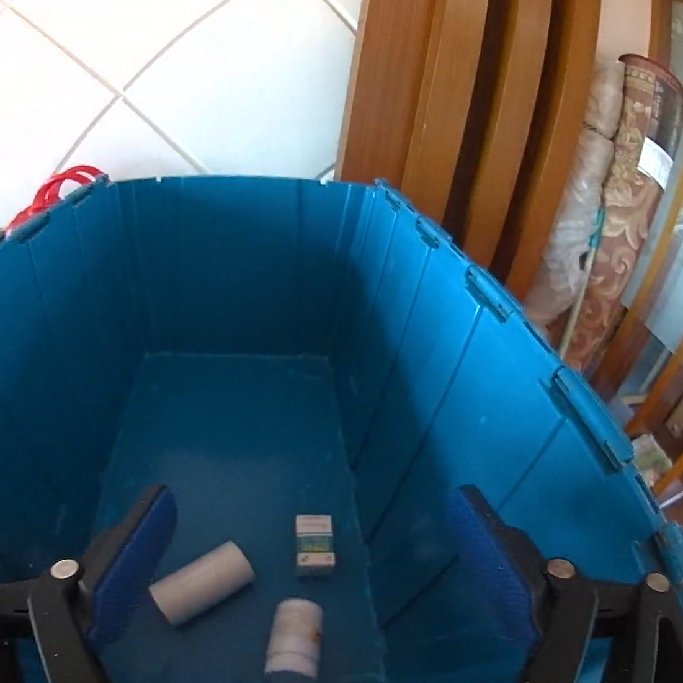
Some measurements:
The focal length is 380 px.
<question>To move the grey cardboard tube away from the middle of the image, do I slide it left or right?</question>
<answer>left</answer>
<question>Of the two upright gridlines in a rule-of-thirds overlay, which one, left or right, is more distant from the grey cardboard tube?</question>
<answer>right</answer>
